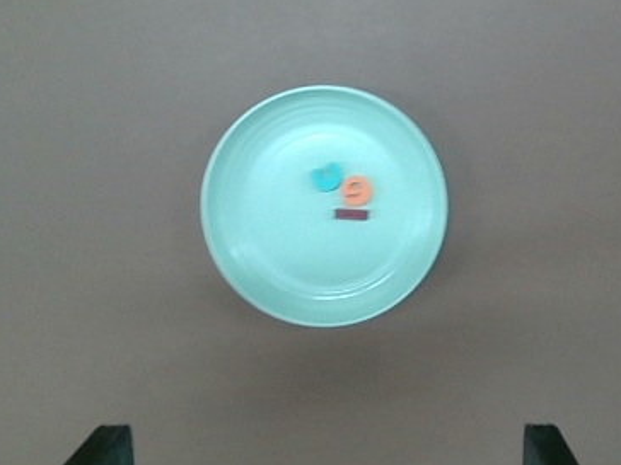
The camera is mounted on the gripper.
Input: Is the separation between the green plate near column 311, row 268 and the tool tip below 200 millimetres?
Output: Nope.
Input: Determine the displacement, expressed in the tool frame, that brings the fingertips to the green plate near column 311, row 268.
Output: Left by 41 millimetres; down by 38 millimetres; forward by 391 millimetres.
